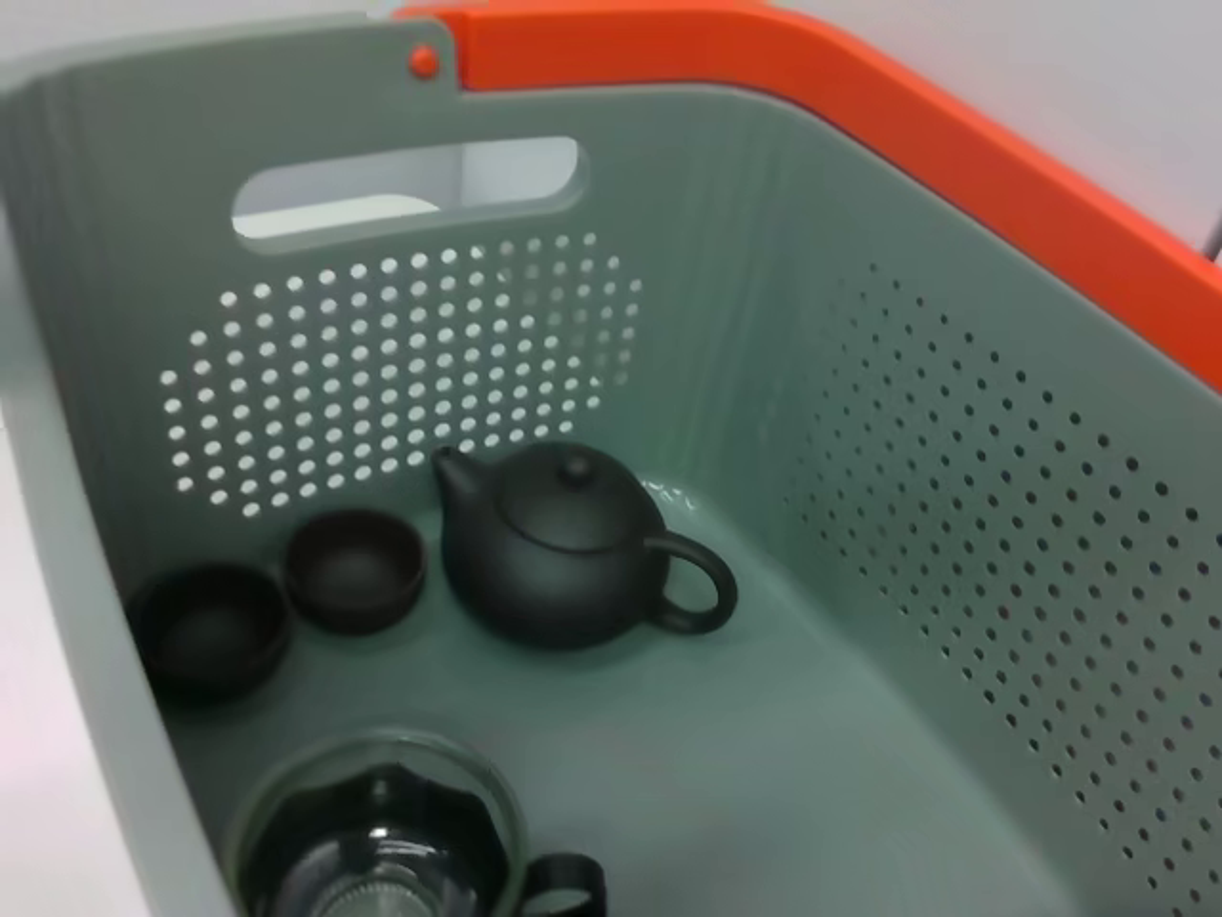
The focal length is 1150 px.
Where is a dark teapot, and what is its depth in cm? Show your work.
Pixel: (564, 554)
Opposite edges: (574, 444), (597, 643)
Span in pixels = √((597 - 574)² + (643 - 444)²) = 200 px
Real span ≈ 6.8 cm
Distance from the camera = focal length · real span / span in pixels = 1150 · 6.8 / 200 = 39.1 cm
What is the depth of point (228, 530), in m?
0.394
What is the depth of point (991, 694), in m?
0.386
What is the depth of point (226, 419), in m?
0.367
